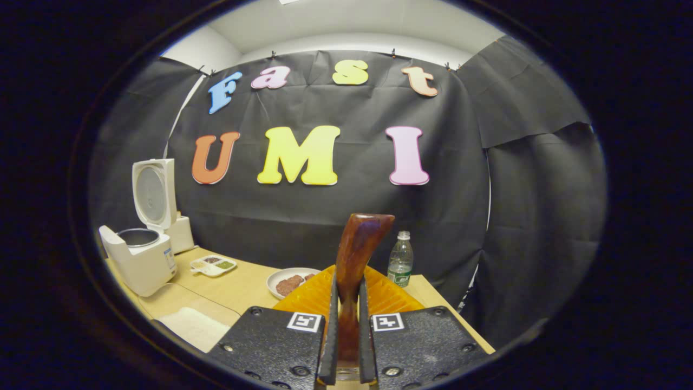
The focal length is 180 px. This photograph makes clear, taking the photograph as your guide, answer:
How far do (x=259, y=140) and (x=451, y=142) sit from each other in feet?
2.93

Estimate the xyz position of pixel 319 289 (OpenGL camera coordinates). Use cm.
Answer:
(-1.9, -7.0, -10.2)

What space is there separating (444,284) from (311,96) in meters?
1.26

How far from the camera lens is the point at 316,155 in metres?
0.69

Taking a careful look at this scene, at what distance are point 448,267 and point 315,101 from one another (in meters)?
1.10

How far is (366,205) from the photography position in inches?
26.32

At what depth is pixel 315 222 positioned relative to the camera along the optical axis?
26.34 inches

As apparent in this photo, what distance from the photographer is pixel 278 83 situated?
69.4cm

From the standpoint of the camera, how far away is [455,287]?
661 mm

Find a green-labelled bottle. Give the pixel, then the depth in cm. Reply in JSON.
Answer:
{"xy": [400, 260], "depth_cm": 37.7}

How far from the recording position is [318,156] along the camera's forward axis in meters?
0.69

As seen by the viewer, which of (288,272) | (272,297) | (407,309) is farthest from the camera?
(288,272)

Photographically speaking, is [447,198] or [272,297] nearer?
[272,297]

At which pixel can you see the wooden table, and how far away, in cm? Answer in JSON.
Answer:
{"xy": [243, 287], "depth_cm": 37.4}

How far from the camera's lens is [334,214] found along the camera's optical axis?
0.67 meters

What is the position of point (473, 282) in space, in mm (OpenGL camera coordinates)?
(674, -509, -640)

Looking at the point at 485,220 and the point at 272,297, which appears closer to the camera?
the point at 272,297

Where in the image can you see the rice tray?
(195, 325)

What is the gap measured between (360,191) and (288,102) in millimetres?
618

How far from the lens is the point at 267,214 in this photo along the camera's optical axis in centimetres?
67.5

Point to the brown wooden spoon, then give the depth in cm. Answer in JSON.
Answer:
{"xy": [354, 254], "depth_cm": 9.9}

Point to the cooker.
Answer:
[141, 257]

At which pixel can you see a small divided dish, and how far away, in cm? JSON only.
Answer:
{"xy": [214, 266], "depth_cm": 42.4}
